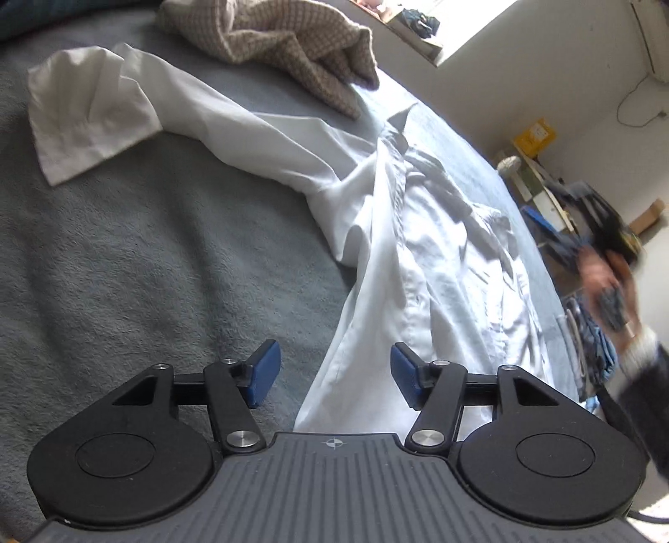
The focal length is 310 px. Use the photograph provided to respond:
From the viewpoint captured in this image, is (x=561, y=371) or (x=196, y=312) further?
(x=561, y=371)

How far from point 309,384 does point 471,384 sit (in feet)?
0.403

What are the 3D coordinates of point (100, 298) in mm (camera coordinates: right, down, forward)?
(-127, 12, 134)

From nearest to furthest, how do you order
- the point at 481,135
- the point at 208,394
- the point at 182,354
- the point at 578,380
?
the point at 208,394 → the point at 182,354 → the point at 578,380 → the point at 481,135

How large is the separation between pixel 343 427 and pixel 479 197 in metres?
0.686

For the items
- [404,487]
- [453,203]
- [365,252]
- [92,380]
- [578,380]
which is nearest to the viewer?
[404,487]

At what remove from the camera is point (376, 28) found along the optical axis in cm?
121.5

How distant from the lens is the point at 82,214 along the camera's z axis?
0.466ft

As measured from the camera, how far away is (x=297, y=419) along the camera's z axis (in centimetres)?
17.2

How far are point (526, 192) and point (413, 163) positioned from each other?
1.526m

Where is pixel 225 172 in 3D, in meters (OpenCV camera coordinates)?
(-0.089, -0.083, 0.233)

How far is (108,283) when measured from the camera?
0.140m

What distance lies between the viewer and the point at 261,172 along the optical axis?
24.8cm

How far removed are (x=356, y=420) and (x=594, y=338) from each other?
75.3cm

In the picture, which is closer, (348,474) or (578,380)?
(348,474)

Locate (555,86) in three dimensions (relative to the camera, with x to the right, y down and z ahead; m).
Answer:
(1.385, -1.197, 1.333)

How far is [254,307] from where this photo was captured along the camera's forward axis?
191mm

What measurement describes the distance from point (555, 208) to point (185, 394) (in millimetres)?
1853

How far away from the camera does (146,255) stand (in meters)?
0.163

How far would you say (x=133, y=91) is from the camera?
17.2 cm

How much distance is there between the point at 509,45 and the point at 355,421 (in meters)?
1.972

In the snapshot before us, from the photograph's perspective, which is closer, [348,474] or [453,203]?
[348,474]

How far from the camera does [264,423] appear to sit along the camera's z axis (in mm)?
159
